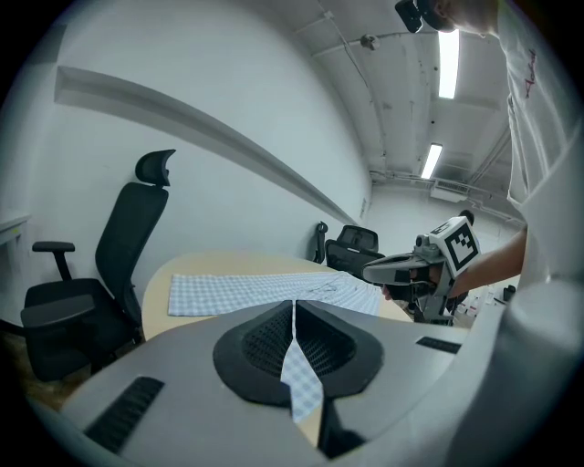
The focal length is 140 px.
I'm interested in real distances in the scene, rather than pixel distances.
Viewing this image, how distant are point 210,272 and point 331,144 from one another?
201.9cm

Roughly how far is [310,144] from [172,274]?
1603mm

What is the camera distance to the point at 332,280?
685 mm

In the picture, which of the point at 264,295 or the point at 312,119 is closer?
the point at 264,295

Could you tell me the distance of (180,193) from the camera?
0.71m

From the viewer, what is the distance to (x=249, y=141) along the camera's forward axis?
87.7 cm

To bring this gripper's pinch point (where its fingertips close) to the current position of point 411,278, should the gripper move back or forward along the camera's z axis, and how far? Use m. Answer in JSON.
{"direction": "forward", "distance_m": 0.057}

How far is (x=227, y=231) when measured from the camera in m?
1.04

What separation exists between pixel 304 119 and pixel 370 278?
1584mm

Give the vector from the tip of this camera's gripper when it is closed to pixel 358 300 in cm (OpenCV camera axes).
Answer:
(25.9, 21.9, 38.7)

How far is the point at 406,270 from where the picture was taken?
0.554 ft

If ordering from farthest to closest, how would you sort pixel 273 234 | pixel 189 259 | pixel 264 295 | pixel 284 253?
pixel 284 253 > pixel 273 234 > pixel 189 259 > pixel 264 295

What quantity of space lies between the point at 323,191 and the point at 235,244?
127.7 centimetres

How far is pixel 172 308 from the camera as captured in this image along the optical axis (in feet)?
0.69

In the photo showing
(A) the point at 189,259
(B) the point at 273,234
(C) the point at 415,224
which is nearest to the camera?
(A) the point at 189,259

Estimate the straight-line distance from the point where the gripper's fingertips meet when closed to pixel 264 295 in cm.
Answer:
32.7

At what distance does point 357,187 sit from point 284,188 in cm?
215.4

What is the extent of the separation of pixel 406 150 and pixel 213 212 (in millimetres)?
3851

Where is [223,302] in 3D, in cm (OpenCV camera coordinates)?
(-17.2, 17.3, 30.4)

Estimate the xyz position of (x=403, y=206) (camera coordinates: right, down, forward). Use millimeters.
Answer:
(3361, -810, 3468)

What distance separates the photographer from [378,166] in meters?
3.12

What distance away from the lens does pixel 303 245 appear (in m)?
1.94

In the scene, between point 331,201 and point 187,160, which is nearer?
point 187,160

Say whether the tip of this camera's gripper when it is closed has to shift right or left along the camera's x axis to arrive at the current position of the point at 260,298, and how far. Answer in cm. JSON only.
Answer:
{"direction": "left", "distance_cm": 9.9}

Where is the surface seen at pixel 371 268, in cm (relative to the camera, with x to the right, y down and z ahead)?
(13.1, 5.8, 20.6)

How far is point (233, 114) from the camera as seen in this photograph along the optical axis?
2.298 feet

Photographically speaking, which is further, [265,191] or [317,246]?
[317,246]
